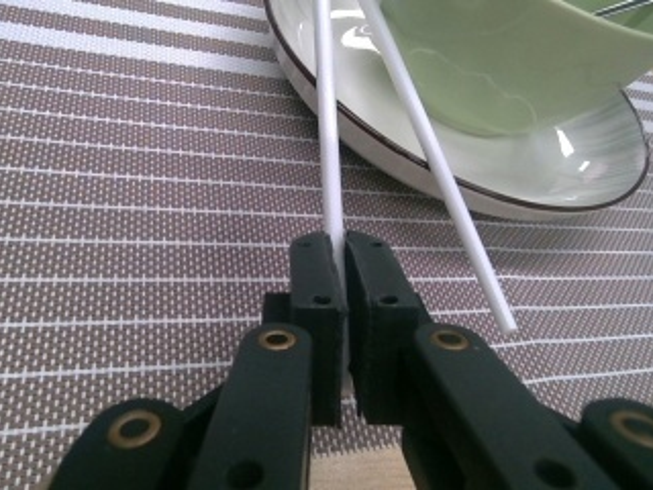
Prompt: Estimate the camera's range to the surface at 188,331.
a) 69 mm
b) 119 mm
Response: b)

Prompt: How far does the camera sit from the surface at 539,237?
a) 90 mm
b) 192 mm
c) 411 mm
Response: b)

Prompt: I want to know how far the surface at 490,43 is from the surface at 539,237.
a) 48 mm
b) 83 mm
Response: b)

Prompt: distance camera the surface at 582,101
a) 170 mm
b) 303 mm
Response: a)

